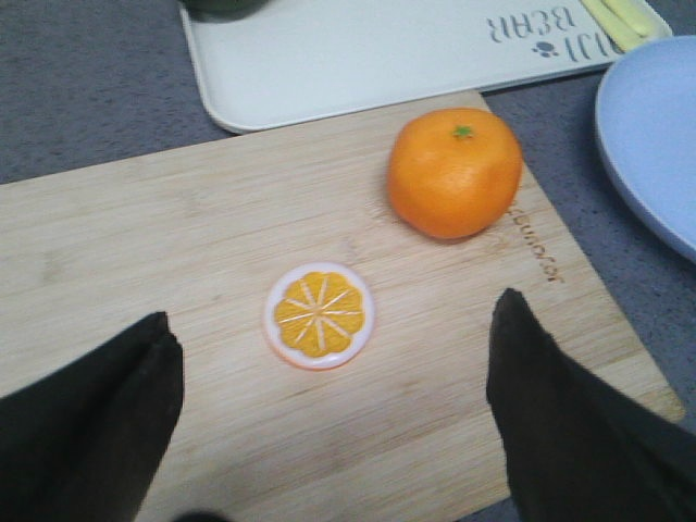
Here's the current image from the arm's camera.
Input: Roughly how far is the orange slice at x=320, y=307 from the wooden cutting board at x=187, y=233 in the actual scene?
Output: 3.4 in.
Input: Check whether the width of the orange slice at x=320, y=307 is under 0.9 in. Answer yes or no.
Output: No.
Input: Distance of the wooden cutting board at x=187, y=233 from the lens?
Output: 11.7 in.
Input: Give the depth of the orange slice at x=320, y=307 relative to the camera.
Output: 10.9 in.
